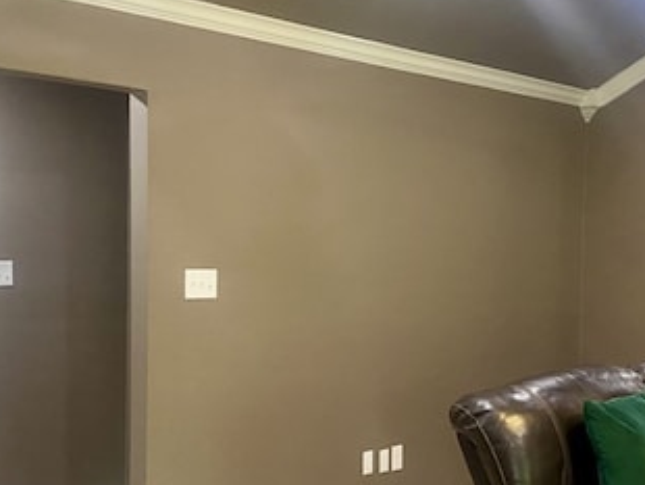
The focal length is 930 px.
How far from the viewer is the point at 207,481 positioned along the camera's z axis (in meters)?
3.80

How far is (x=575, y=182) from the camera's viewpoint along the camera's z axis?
5.71 m

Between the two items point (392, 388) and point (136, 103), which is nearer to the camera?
point (136, 103)

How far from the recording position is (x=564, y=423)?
2.86 meters

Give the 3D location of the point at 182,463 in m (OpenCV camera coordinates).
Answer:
(-0.57, 0.89, 3.71)

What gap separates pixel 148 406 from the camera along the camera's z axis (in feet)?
11.8

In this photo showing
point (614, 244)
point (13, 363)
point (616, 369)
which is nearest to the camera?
point (616, 369)

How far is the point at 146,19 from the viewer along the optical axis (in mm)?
3625

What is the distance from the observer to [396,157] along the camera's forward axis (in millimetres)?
4622

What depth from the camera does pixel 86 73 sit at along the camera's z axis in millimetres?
3435

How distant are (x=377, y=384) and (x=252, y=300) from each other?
0.92 metres

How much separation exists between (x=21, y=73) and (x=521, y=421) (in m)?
2.06

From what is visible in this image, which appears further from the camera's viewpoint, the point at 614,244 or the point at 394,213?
the point at 614,244

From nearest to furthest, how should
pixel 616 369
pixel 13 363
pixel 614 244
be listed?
pixel 616 369 < pixel 13 363 < pixel 614 244

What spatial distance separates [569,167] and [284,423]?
103 inches

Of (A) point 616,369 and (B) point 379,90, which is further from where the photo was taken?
(B) point 379,90

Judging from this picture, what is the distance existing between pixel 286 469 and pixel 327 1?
2.04 m

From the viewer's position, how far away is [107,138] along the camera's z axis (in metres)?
4.80

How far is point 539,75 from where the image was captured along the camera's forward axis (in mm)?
5337

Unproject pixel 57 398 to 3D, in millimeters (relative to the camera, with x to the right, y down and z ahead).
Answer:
(-1332, 785, 4627)

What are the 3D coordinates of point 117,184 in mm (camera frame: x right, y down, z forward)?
(-1063, -298, 4853)

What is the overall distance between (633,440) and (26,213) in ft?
9.97

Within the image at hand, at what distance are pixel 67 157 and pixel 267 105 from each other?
1213 millimetres
